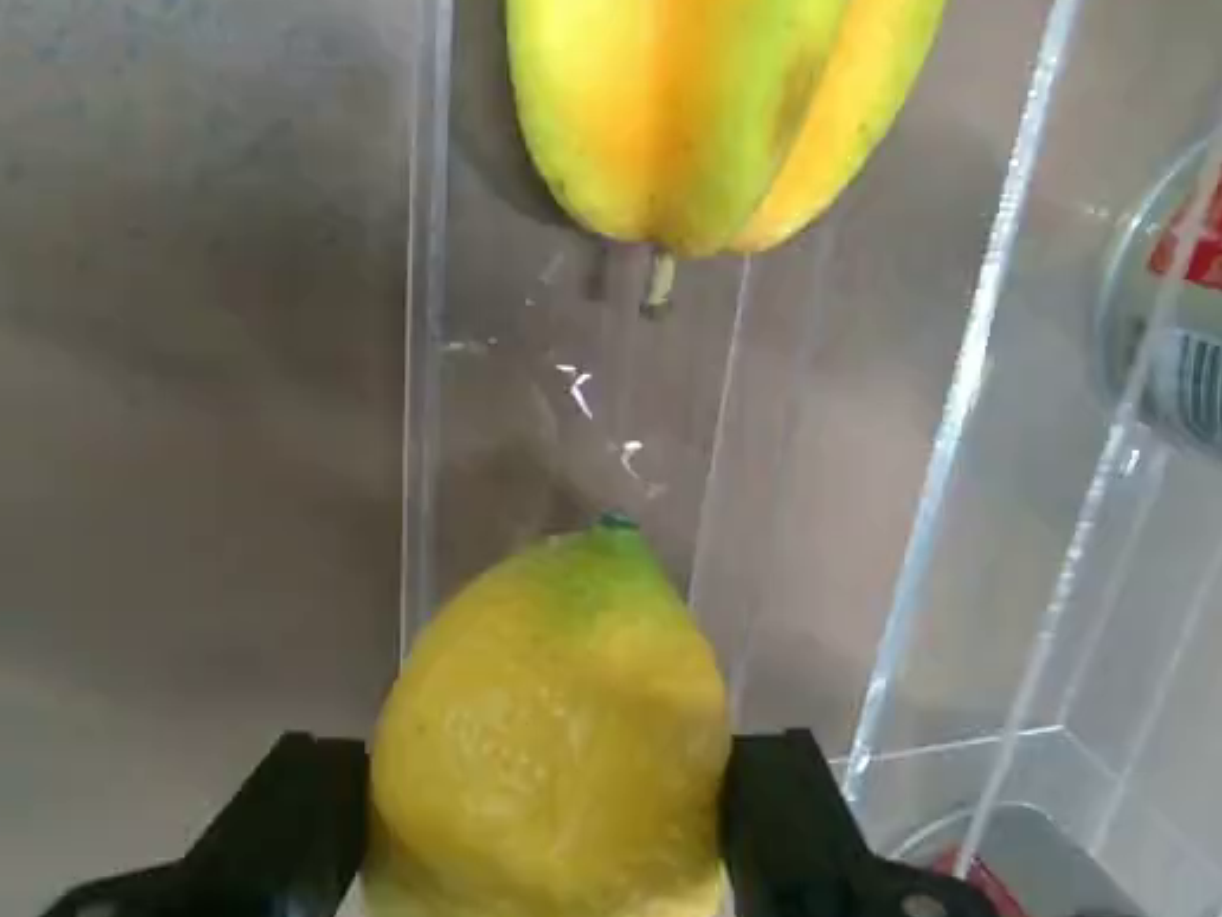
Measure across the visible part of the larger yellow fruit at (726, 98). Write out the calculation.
Real span ≈ 6.2 cm
Edge pixels: (517, 98), (905, 98)
Span in the image = 905 - 517 = 388 px
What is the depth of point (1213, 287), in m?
0.120
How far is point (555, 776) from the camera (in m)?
0.115
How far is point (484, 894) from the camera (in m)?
0.114
